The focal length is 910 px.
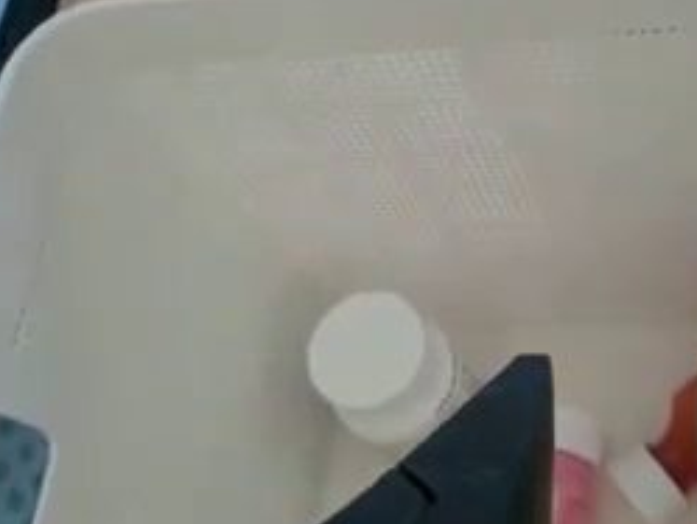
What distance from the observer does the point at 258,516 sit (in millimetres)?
342

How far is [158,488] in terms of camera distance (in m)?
0.294

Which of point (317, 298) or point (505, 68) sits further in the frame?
point (317, 298)

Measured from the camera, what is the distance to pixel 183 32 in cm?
26.2

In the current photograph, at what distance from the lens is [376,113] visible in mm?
279

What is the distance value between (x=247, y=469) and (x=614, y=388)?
0.153 m

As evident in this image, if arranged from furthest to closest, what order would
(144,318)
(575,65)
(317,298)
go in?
(317,298), (144,318), (575,65)

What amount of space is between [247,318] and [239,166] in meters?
0.058

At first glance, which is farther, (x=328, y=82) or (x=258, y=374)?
(x=258, y=374)

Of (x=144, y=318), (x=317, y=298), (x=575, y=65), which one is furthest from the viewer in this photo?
(x=317, y=298)

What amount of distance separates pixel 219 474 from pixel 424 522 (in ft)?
0.874

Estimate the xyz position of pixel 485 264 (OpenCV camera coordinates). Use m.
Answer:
(0.054, 0.001, 0.353)

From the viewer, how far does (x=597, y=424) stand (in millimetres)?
368

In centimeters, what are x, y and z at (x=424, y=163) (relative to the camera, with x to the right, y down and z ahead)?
(2.5, -3.2, 29.7)

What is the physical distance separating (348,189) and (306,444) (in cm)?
11.3

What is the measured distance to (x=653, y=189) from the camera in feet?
0.944

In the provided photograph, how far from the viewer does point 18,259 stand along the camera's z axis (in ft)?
0.823

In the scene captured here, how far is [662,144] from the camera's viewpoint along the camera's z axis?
26.5cm

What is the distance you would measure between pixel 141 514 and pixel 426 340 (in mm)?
111

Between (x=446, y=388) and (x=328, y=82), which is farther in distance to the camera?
(x=446, y=388)

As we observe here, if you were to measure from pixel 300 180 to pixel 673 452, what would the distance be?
181 mm

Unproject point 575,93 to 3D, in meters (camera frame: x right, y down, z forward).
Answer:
(0.065, -0.048, 0.253)

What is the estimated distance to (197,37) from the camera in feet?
0.861
